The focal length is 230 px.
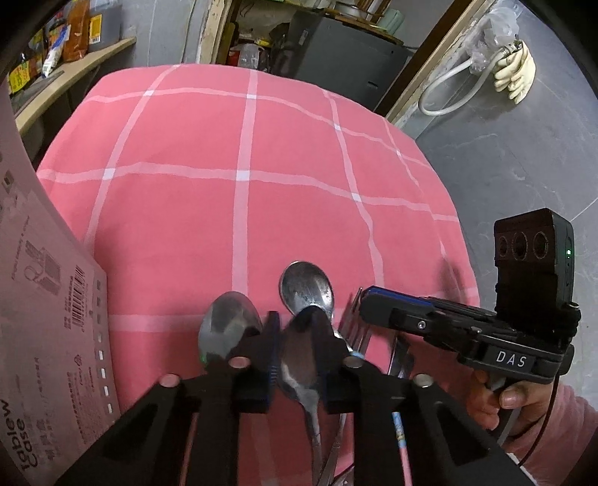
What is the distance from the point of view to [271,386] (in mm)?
70

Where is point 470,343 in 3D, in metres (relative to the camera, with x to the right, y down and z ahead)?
(0.082, 0.039, 0.080)

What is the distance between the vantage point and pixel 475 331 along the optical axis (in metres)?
0.085

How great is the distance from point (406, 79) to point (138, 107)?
2.894 ft

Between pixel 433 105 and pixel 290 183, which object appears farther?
pixel 433 105

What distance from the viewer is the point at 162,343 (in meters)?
0.102

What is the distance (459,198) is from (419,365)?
0.683 metres

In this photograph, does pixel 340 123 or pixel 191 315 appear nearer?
pixel 191 315

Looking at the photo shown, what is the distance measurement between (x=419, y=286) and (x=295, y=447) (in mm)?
157

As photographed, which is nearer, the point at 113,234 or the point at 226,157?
the point at 113,234

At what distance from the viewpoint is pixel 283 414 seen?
10.7cm

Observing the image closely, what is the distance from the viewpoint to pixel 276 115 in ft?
0.608

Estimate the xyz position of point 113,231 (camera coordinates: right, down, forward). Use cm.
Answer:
(-11.4, -1.8, 11.1)

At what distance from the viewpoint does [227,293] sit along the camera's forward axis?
122 millimetres

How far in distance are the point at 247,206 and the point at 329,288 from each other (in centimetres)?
7.6

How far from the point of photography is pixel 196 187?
0.457 feet

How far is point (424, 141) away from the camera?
2.305ft

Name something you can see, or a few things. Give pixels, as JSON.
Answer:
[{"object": "perforated pale utensil holder", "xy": [45, 299]}]
